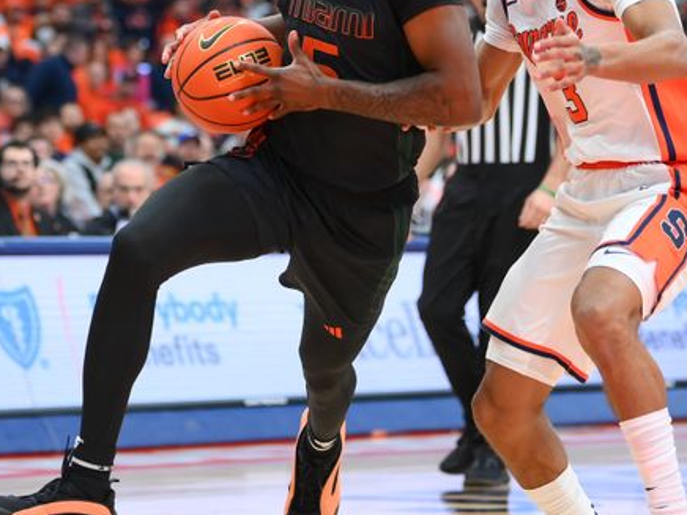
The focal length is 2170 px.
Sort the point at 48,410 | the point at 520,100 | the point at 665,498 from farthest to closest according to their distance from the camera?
the point at 48,410
the point at 520,100
the point at 665,498

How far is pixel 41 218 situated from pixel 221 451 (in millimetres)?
2233

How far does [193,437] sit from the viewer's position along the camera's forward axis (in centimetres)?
1206

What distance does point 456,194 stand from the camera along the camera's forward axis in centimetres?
985

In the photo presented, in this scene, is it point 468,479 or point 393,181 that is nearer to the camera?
point 393,181

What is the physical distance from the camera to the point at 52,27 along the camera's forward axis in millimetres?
20966

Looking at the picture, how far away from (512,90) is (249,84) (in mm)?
3743

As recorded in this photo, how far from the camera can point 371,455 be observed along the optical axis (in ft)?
38.4

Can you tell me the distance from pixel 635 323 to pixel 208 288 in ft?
21.1

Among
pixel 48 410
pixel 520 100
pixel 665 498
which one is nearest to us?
pixel 665 498

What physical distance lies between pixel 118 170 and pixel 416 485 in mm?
4435

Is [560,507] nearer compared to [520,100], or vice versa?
[560,507]

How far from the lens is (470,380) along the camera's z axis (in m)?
9.80

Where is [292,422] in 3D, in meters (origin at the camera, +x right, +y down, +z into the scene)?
(-0.29, 0.95, 12.49)

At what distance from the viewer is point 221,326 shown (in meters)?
12.4

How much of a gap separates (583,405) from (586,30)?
7.53 m

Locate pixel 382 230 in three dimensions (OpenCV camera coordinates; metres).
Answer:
(0.12, -0.08, 6.55)

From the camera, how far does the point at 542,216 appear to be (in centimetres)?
919

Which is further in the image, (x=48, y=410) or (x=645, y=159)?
(x=48, y=410)

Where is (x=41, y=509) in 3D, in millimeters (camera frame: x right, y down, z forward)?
(-820, 685, 5937)

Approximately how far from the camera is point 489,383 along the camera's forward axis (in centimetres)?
657

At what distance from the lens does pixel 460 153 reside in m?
9.90

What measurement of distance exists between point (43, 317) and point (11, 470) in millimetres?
1184
